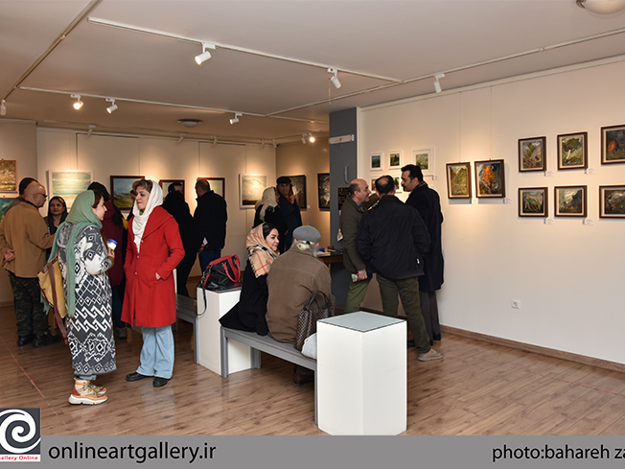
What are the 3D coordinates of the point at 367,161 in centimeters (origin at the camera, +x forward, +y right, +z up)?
(750, 81, 108)

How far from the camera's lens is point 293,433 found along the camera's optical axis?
3.54m

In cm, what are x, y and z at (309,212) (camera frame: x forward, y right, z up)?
(1120, -7, 49)

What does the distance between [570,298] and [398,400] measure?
2836 millimetres

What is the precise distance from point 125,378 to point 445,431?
291cm

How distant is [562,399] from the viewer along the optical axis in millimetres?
4223

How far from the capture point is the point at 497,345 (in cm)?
587

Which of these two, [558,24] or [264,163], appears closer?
[558,24]

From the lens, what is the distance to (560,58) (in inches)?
197

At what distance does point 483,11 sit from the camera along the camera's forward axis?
12.4ft

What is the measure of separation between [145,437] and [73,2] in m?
3.05

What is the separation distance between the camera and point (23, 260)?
5667 mm

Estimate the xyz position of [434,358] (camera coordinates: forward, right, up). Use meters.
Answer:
(5.27, 1.27, -1.28)

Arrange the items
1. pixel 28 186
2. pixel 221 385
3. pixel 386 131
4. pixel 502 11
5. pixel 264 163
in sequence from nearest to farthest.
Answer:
pixel 502 11, pixel 221 385, pixel 28 186, pixel 386 131, pixel 264 163

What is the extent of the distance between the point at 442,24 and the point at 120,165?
24.7ft

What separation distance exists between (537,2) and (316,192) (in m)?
7.51

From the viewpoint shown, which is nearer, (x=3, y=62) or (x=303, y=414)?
(x=303, y=414)

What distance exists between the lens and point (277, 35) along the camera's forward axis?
4.24 meters

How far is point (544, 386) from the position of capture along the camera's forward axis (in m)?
4.54

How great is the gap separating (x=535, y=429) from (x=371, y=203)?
322 centimetres

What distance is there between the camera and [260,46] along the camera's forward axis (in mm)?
4522

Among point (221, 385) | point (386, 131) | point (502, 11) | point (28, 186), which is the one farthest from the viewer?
point (386, 131)

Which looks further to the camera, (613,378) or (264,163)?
(264,163)
